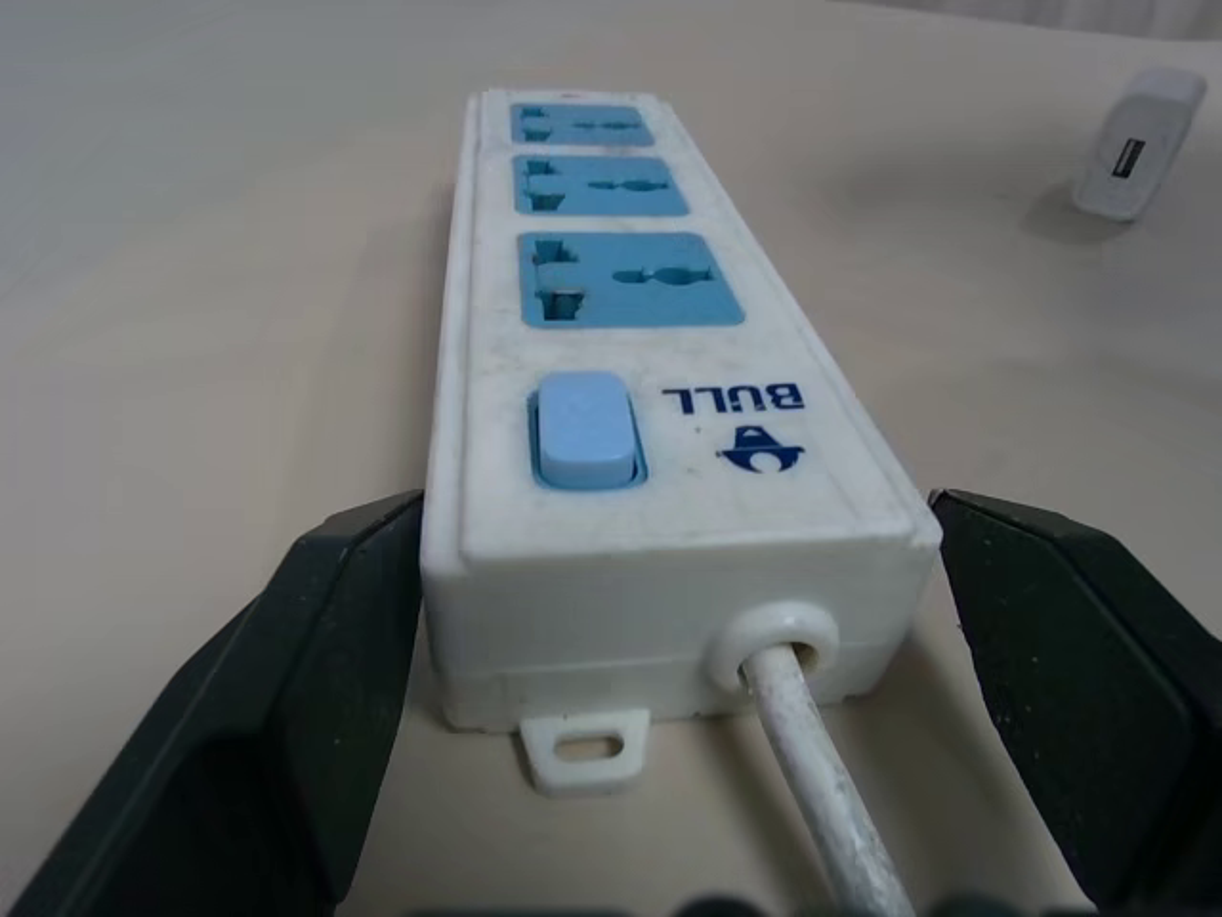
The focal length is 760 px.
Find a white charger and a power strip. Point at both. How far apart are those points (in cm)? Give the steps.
White charger: at (1138, 142), depth: about 21.4 cm
Power strip: at (650, 384), depth: about 9.8 cm
Gap in the image plane: about 16.9 cm
Depth gap = 21.4 - 9.8 = 11.6 cm
Straight-line distance = sqrt(gap in the image plane^2 + depth gap^2) = sqrt(16.9^2 + 11.6^2) = 20.5 cm
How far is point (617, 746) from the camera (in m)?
0.092
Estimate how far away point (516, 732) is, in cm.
9.4
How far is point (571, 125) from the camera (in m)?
0.174
